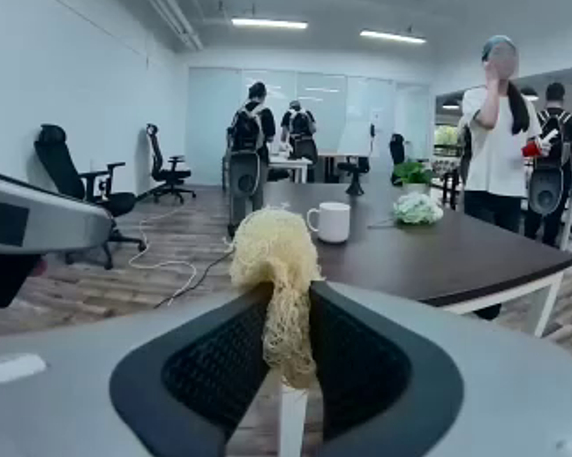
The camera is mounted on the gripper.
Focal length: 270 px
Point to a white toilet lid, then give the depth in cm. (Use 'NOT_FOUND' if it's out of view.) NOT_FOUND
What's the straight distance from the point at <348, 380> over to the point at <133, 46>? 459 cm.
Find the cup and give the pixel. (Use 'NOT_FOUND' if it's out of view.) <329, 219>
